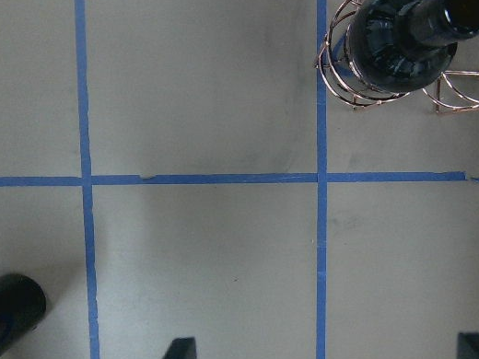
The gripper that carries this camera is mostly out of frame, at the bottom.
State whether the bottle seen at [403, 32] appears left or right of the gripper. Right
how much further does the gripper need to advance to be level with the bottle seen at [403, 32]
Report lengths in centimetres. Approx. 9.3cm
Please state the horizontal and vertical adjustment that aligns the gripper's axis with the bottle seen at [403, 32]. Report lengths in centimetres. Right: 5.1cm, then up: 13.8cm
